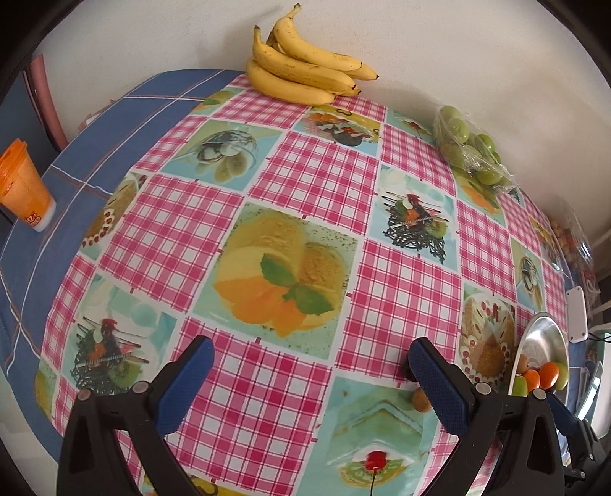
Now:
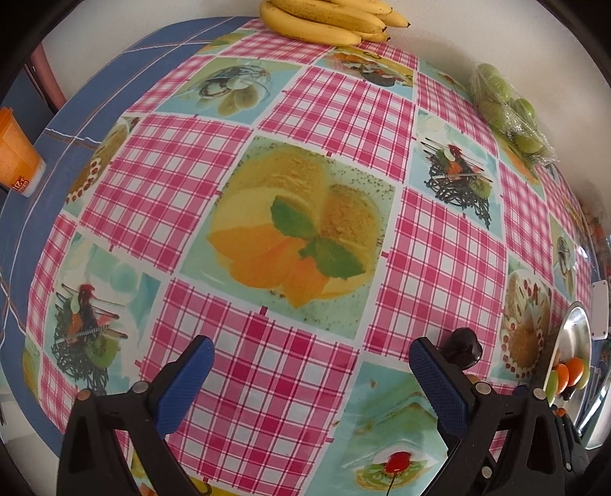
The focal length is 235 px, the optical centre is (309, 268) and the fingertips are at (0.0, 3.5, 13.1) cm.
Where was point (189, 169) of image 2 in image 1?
[194, 229]
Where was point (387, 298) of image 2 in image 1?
[352, 327]
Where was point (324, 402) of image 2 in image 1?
[307, 408]
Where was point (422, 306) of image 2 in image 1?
[382, 332]
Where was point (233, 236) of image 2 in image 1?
[233, 285]
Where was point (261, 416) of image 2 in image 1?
[259, 421]
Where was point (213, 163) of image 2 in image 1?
[214, 225]
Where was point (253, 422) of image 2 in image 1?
[252, 426]
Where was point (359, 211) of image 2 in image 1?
[328, 262]
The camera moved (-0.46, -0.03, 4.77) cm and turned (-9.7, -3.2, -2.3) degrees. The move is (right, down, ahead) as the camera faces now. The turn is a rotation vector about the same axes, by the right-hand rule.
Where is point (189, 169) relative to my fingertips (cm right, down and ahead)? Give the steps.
Match in image 1: (194, 229)
Lens distortion: too large to triangulate
Estimated depth ≈ 14.3 cm
Right of the camera ≈ -8.7 cm
Down from the camera ≈ -7.2 cm
Offset = (right, down, depth) - fingertips = (-8.7, -7.2, 14.3) - (0.0, 3.5, 13.1) = (-8.7, -10.7, 1.2) cm
Is that point where the fingertips would close? no
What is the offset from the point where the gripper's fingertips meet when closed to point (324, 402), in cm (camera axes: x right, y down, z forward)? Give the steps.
Match in image 1: (307, 408)
Lens distortion: too large to triangulate
Estimated depth ≈ 12.0 cm
Right of the camera ≈ 0.9 cm
Down from the camera ≈ 7.7 cm
Offset = (right, down, depth) - fingertips = (0.9, 7.7, 12.0) - (0.0, 3.5, 13.1) = (0.9, 4.2, -1.1) cm
Is that point where the fingertips would close? no
